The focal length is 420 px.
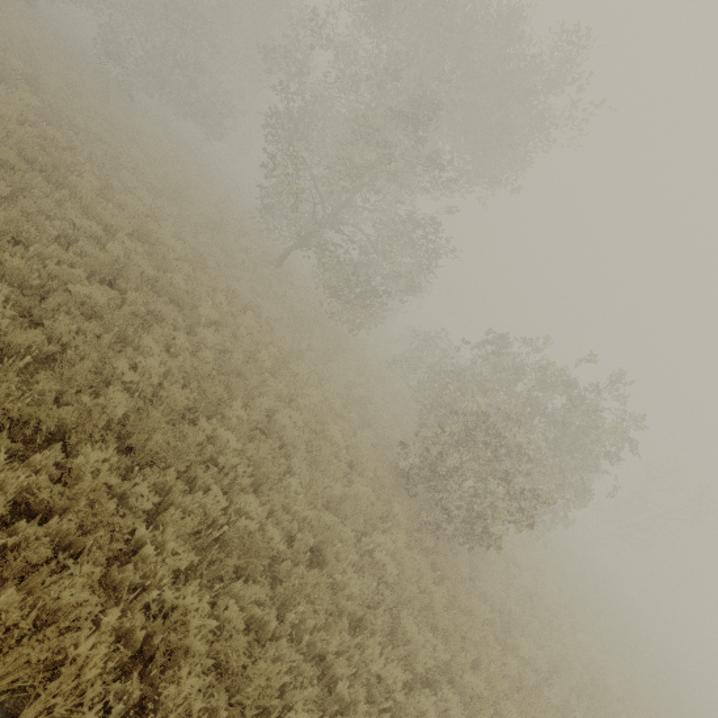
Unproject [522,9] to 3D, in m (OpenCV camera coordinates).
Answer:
(7.12, -15.22, 17.82)

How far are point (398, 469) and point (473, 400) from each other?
22.0ft

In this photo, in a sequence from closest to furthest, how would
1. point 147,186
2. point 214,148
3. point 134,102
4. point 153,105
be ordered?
1. point 147,186
2. point 134,102
3. point 153,105
4. point 214,148

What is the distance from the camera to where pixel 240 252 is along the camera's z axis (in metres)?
18.6

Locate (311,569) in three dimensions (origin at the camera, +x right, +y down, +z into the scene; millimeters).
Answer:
(-802, 3567, 7207)

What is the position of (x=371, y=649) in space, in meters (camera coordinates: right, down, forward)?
(0.18, 4.04, 5.91)

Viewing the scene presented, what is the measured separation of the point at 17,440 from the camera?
5.01 metres

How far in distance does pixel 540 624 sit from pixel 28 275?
14757 millimetres

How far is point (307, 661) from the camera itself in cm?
573

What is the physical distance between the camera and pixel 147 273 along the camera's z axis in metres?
9.84

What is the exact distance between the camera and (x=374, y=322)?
1974cm

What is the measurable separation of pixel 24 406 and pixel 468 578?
1133 cm

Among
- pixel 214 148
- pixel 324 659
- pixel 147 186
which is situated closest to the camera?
pixel 324 659

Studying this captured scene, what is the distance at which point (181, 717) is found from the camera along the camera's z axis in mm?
3816

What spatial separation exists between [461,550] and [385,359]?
53.2ft

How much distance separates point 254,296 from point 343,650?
1237 cm

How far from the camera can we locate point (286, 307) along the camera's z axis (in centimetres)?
1827

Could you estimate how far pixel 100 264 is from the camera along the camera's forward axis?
8580 mm

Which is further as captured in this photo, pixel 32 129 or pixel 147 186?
pixel 147 186

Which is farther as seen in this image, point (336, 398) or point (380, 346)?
point (380, 346)

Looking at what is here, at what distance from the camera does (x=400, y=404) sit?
2033 cm

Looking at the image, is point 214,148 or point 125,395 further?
point 214,148
